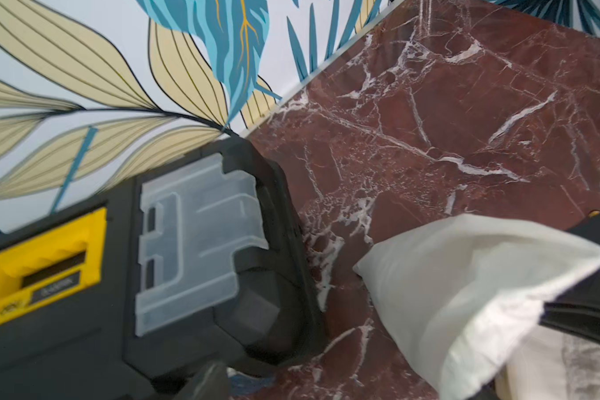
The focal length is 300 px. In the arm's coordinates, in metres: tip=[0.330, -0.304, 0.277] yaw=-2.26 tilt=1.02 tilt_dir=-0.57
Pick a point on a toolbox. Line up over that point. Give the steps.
Toolbox: pixel (70, 322)
Spot straight below the gripper: (381, 386)
Offset right in the picture ≈ -0.224 m
Offset up in the picture ≈ 0.039 m
Picture right, in the arm's axes = (cos(yaw), sin(yaw)) = (cos(-2.26), sin(-2.26)) = (-0.636, -0.772)
Picture up, in the arm's axes = (-sin(yaw), cos(yaw)) = (0.772, -0.636)
Move = offset right × picture right + offset up × picture up = -0.224 × (-0.636, -0.772) + 0.039 × (0.772, -0.636) = (0.173, 0.148) m
New position = tip + move = (0.330, -0.304) + (0.173, 0.148) = (0.503, -0.156) m
Distance to move = √(0.173² + 0.148²) = 0.228 m
Lined up before moving (within 0.02 m)? 0.228 ≥ 0.02, so no
